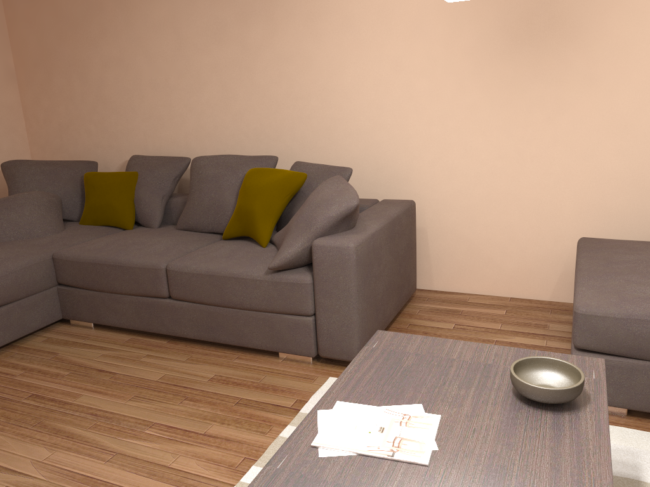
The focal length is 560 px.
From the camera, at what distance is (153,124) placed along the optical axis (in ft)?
16.7

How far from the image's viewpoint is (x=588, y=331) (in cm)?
257

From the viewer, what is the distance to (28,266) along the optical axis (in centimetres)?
379

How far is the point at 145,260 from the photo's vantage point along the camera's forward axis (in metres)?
3.63

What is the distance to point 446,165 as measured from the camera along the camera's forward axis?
411 centimetres

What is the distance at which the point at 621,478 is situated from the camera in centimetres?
221

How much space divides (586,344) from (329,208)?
1.44 metres

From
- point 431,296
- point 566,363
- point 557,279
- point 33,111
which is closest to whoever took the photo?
point 566,363

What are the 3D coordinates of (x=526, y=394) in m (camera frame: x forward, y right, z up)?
(1.73, 0.62, -0.47)

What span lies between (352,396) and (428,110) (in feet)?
8.94

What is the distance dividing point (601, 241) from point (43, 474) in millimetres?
3267

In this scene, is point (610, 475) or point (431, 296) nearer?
point (610, 475)

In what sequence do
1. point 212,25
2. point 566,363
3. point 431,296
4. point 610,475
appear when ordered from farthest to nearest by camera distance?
point 212,25, point 431,296, point 566,363, point 610,475

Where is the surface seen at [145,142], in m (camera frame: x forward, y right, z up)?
(5.18, -1.65, 0.93)

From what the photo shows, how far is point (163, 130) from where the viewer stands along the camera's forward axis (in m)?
5.07

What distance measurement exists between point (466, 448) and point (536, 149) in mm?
2782

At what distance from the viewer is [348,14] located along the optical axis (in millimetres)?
4117

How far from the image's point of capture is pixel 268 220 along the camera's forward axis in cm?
368

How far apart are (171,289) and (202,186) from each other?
3.20 feet

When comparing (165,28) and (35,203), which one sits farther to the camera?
(165,28)

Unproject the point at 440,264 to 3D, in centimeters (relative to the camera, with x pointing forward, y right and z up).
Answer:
(432, 89, -16)

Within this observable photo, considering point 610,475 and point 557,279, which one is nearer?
point 610,475

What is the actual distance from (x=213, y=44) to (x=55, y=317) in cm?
247
